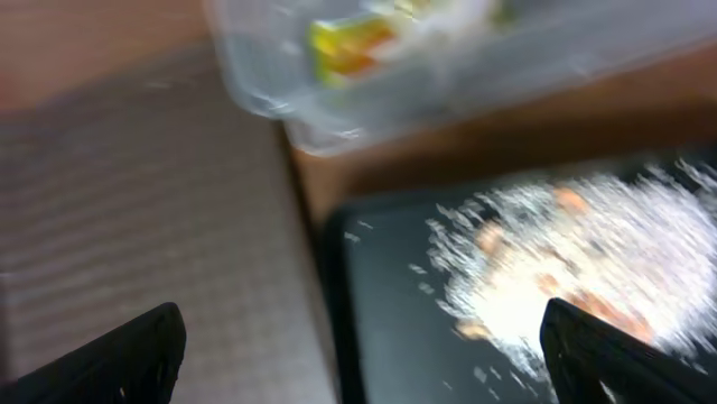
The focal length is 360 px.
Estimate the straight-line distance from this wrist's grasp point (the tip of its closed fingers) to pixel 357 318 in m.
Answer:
0.17

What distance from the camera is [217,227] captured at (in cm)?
28.5

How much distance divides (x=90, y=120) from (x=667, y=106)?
0.44 meters

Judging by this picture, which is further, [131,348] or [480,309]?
[480,309]

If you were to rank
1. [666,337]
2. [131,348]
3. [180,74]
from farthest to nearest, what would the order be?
[180,74], [666,337], [131,348]

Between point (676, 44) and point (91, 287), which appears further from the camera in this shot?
point (91, 287)

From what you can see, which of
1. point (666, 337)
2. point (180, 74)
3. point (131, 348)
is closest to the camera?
point (131, 348)

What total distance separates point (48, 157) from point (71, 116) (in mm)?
42

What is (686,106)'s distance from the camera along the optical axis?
0.768 feet

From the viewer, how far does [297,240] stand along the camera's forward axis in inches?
10.74

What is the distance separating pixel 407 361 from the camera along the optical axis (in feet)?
0.83

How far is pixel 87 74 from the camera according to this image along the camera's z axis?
314 millimetres

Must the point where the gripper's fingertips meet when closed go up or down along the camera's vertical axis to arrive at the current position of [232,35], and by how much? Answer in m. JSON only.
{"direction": "up", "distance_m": 0.117}

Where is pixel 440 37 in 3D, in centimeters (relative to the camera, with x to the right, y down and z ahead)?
(5.4, -10.2, 22.7)

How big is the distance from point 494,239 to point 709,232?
12.9 centimetres

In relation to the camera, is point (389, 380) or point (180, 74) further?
point (180, 74)

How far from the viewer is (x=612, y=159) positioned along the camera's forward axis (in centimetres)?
22.9

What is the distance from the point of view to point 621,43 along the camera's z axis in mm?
239

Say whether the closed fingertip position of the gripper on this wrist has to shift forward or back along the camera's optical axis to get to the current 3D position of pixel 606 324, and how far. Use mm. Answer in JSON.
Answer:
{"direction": "back", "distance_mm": 19}

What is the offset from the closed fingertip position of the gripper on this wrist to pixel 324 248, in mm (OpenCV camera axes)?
(-22, -1, 164)

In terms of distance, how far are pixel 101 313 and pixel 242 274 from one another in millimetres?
131

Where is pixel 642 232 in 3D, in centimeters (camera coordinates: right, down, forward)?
(18.5, 2.1, 23.1)

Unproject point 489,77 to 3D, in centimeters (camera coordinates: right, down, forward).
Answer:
(9.1, -8.3, 24.7)

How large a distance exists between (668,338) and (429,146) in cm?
19.3

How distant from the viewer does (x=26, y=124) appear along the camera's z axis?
1.054ft

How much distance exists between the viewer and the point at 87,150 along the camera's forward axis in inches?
12.18

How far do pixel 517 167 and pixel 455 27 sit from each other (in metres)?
0.10
